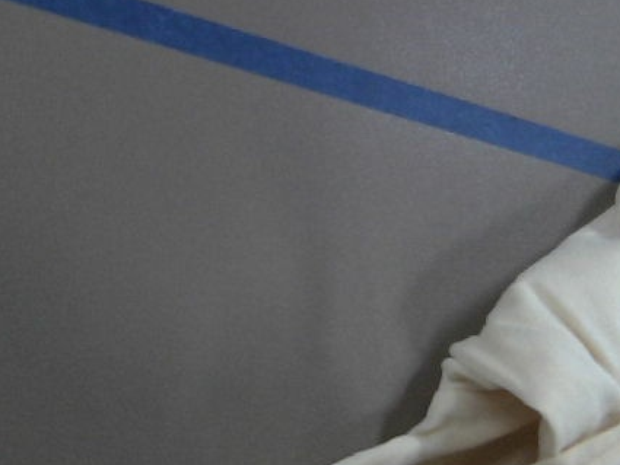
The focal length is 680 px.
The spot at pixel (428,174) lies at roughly eighteen centimetres from the camera.
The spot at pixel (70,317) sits fifteen centimetres from the camera.
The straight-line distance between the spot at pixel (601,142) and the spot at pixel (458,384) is nine centimetres.
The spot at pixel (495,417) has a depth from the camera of sixteen centimetres.
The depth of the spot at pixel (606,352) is seventeen centimetres.
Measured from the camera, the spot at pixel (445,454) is sixteen centimetres away.
